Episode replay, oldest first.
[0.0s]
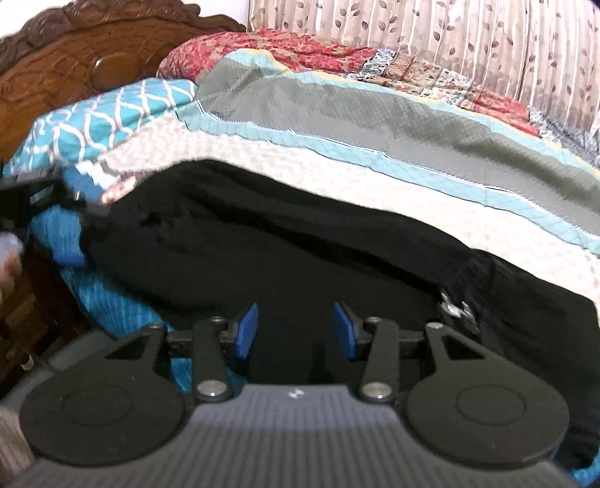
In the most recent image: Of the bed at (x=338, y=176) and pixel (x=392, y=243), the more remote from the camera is the bed at (x=338, y=176).
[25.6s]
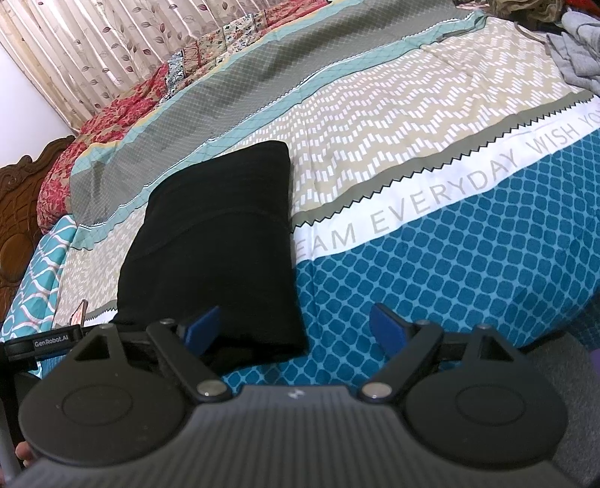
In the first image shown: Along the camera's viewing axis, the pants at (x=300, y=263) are 0.26 m out.
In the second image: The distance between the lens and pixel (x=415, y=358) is 0.07 m.
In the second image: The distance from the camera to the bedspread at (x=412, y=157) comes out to 0.23 m.
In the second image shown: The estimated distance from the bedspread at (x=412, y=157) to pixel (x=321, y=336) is 0.17 m.
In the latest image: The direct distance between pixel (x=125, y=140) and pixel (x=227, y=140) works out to 0.52 m.
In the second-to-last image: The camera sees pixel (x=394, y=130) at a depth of 0.62 m.
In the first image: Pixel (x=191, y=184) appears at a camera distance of 0.32 m.
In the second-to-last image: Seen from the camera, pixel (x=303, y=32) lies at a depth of 1.21 m.
